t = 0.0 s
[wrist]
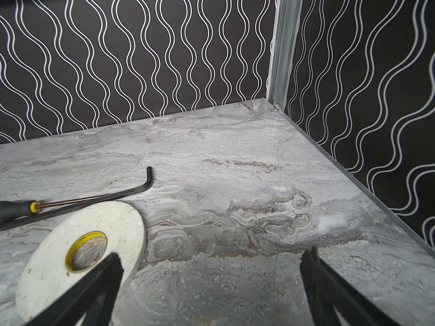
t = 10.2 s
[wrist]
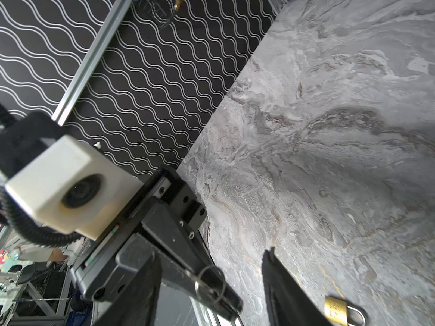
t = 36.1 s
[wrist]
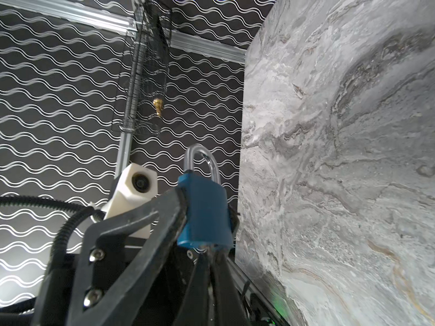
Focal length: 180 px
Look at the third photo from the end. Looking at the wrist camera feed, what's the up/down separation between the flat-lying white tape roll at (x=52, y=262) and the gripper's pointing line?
8.8cm down
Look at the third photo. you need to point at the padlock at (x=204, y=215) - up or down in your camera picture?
up
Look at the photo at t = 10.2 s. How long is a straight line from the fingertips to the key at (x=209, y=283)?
~2.7cm
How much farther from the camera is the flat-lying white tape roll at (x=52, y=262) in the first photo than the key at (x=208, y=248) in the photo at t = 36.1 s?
9.5cm
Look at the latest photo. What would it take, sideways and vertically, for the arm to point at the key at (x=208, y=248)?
0.0cm left, then 0.7cm up
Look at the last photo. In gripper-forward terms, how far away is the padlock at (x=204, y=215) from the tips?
~1.2cm
